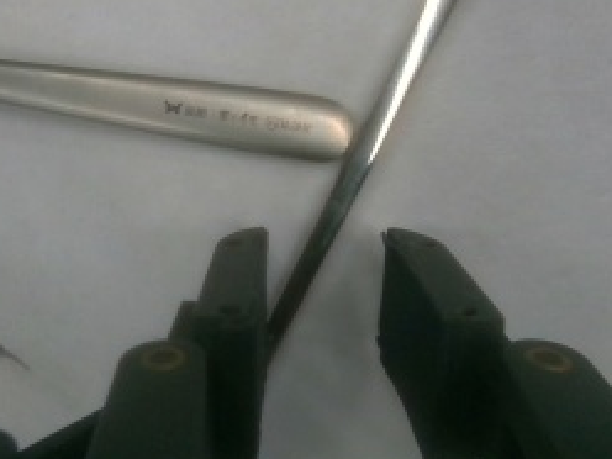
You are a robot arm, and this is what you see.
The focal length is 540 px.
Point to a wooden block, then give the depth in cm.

Not in the image

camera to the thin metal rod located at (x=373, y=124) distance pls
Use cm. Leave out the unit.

11.4

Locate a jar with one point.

Not in the image

